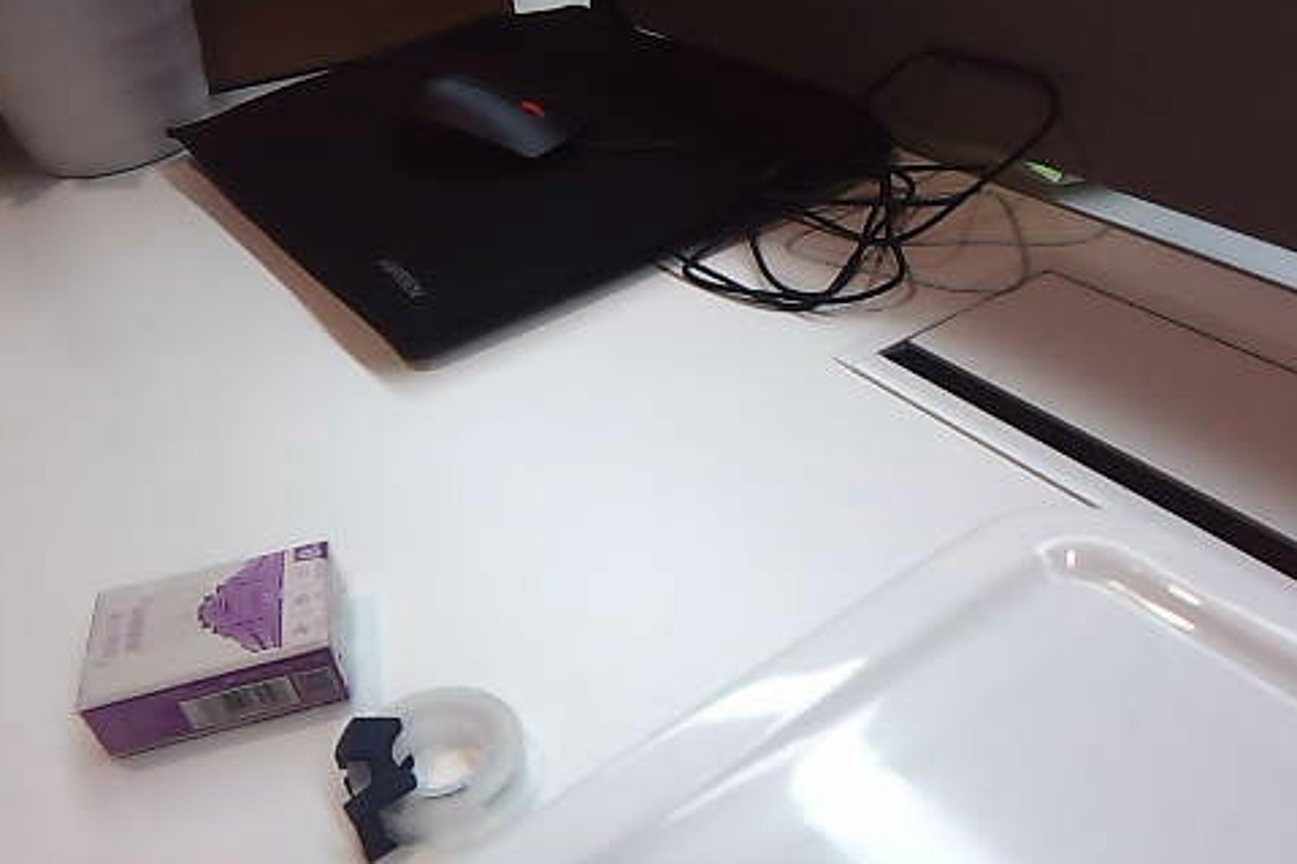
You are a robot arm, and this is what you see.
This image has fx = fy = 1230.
> Is the sign of range_to(the tape roll) minus range_to(the mouse) positive or negative? Answer in JSON.
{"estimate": "negative"}
> If you convert top-origin pixel y to y-up coordinates using y' = height - y, which has the larger y', the tape roll or the mouse? Answer in JSON.
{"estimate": "the mouse"}
> Suppose the purple-and-white box seen at (226, 645) exactly fills one box and the white pot seen at (74, 33) exactly fills another. Which box holds the white pot seen at (74, 33), the smaller box or the bigger box? Answer in JSON.
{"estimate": "the bigger box"}
